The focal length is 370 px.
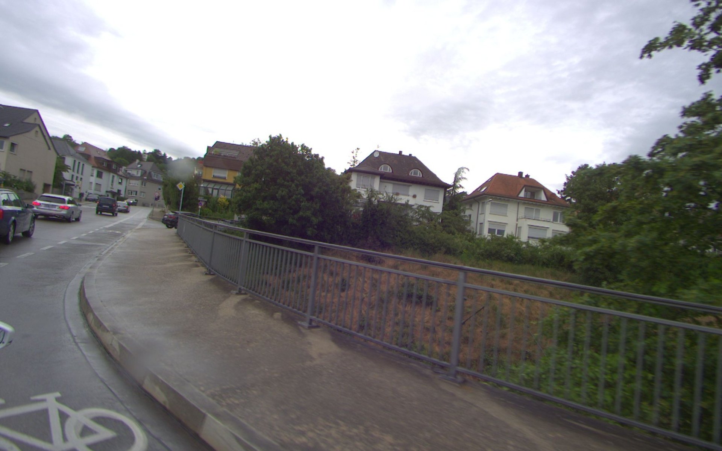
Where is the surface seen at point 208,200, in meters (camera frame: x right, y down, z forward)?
(-20.18, -4.43, 48.72)

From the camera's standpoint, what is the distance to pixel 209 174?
51.7m

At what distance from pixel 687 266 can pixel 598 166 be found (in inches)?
63.8

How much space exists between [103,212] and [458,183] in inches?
1846

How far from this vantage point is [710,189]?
15.4ft

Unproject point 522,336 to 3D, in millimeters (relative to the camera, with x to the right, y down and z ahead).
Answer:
(12081, 7370, 28071)

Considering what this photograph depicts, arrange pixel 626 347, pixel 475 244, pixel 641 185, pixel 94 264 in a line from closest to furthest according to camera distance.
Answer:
pixel 626 347
pixel 641 185
pixel 94 264
pixel 475 244

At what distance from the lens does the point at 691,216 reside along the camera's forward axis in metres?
5.28

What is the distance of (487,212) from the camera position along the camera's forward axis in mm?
58229

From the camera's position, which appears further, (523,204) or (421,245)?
(523,204)

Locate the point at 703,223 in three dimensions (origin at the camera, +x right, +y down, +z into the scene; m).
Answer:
(5.27, -0.18, 5.73)

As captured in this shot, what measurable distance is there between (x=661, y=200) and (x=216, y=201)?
4875cm

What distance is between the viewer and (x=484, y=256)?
118 ft

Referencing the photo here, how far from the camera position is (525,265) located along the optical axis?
118 ft

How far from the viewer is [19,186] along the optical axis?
4595 centimetres

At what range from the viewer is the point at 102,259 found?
920 centimetres

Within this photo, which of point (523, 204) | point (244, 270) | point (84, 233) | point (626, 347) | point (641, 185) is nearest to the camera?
point (626, 347)

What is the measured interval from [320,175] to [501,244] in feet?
66.4

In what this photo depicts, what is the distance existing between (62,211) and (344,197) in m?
20.3

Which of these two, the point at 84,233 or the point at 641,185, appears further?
the point at 84,233

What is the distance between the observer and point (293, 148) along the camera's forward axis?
3116 centimetres

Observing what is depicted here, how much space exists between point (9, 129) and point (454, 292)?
60.0 meters

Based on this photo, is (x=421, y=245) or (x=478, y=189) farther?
(x=478, y=189)
